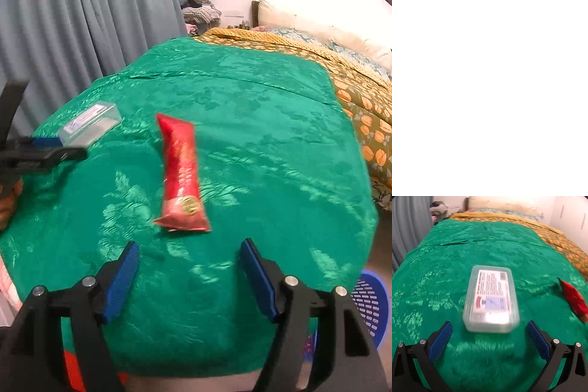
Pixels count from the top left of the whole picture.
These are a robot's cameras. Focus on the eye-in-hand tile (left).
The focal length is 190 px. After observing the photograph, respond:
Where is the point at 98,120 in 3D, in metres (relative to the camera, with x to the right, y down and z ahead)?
(-0.137, -0.108, 0.221)

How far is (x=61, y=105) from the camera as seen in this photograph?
3.044 feet

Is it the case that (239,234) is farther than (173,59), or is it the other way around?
(173,59)

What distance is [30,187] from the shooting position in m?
0.188

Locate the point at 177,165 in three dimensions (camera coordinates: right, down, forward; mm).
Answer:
(-14, -24, 143)

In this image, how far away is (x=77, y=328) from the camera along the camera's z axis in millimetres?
43

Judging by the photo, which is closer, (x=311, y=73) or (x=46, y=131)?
(x=46, y=131)

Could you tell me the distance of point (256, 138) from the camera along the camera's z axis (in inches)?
7.70

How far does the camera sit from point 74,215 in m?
0.152

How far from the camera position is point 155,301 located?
4.19 inches

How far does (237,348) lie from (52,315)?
0.105 metres

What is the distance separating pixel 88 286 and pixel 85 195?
127 millimetres

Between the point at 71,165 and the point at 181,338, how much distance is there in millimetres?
228

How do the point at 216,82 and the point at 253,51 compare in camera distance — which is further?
the point at 253,51

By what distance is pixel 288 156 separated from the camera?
0.573ft

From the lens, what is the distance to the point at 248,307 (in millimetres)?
100

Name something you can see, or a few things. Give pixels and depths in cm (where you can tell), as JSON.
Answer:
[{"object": "blue perforated basket", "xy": [371, 305]}, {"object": "red wrapper", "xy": [184, 171], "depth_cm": 14.0}]

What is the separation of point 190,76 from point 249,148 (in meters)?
0.281
